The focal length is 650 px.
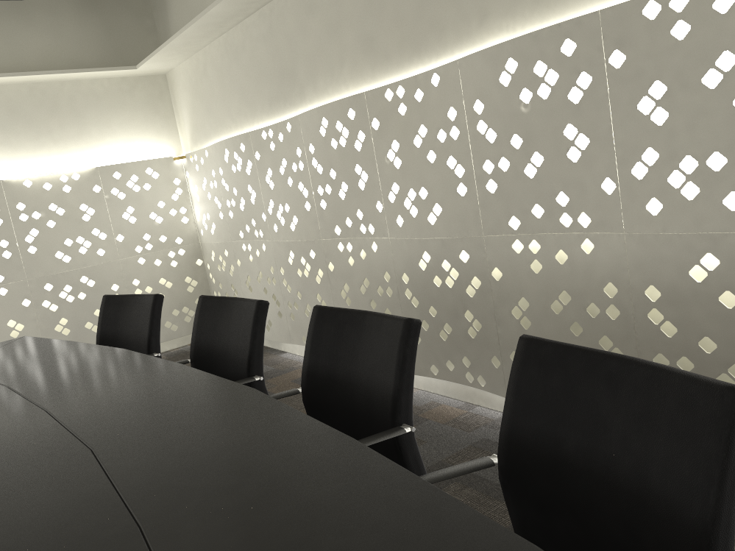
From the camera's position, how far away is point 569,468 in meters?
1.00

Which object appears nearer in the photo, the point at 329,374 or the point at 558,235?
the point at 329,374

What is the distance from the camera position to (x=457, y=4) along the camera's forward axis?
7.83ft

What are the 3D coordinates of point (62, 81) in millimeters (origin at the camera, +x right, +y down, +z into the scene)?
(-2081, -1327, 4461)

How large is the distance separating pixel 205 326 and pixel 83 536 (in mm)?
1305

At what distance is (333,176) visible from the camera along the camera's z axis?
333 centimetres

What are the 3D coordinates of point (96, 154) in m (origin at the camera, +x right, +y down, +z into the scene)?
(-1.91, -0.85, 4.60)

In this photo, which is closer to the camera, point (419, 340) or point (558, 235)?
point (558, 235)

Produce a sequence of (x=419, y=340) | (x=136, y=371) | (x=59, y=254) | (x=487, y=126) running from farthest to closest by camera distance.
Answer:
(x=59, y=254) → (x=419, y=340) → (x=487, y=126) → (x=136, y=371)

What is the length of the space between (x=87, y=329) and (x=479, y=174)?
10.5 ft

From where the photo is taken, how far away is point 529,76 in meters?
2.10

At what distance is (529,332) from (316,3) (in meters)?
1.86

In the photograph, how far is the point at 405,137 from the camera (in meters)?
2.70

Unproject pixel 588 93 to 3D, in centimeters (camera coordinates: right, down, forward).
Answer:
(66, -55, 195)

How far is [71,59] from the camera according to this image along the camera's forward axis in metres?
4.49

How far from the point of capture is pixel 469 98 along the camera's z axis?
2.35 meters

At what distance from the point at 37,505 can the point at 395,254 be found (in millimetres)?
2062

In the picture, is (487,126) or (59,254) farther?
(59,254)

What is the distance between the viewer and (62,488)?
3.53 ft

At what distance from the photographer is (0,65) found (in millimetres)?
4249

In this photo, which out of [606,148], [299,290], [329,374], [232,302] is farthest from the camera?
[299,290]

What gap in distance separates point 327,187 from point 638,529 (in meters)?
2.72

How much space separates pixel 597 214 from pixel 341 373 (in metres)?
1.00
